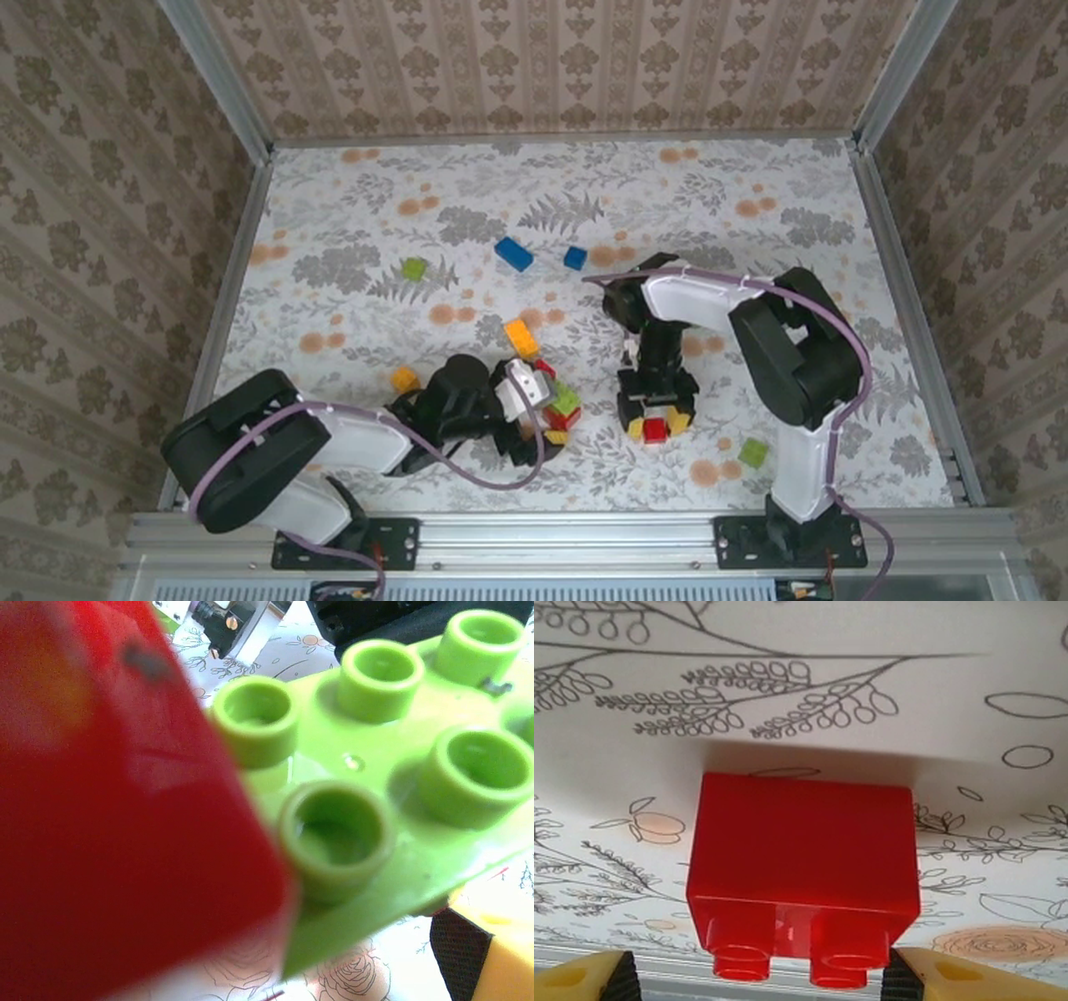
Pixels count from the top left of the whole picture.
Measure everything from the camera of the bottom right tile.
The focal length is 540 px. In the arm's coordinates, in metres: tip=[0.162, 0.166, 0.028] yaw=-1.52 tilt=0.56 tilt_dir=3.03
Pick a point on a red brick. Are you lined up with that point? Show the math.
Red brick: at (803, 859)
Spot straight below the gripper: (770, 853)
Offset right in the image ≈ 0.004 m
Offset up in the image ≈ 0.028 m
Image right, in the arm's axes = (cos(yaw), sin(yaw)) = (cos(-1.52), sin(-1.52)) = (0.051, -0.999)
Image up, in the arm's axes = (-sin(yaw), cos(yaw)) = (0.999, 0.051)
Move = offset right × image right + offset up × image up = 0.004 × (0.051, -0.999) + 0.028 × (0.999, 0.051) = (0.028, -0.003) m
Goal = tip + move = (0.162, 0.166) + (0.028, -0.003) = (0.190, 0.163) m
Length of the move = √(0.028² + (-0.003)²) = 0.028 m
Lined up (within 0.02 m)? 0.028 ≥ 0.02, so no
